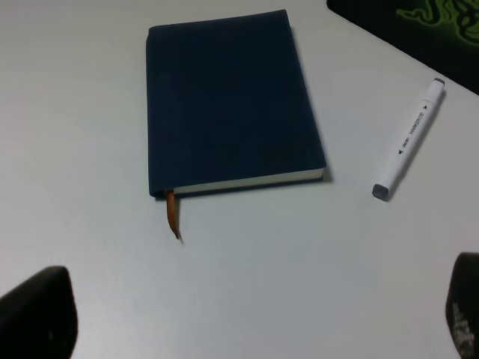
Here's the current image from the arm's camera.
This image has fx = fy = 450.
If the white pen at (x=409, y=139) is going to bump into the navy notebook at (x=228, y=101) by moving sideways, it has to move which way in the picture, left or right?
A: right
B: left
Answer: B
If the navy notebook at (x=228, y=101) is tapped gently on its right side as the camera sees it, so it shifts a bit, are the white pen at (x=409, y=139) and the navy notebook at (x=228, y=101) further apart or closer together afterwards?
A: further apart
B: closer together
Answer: A
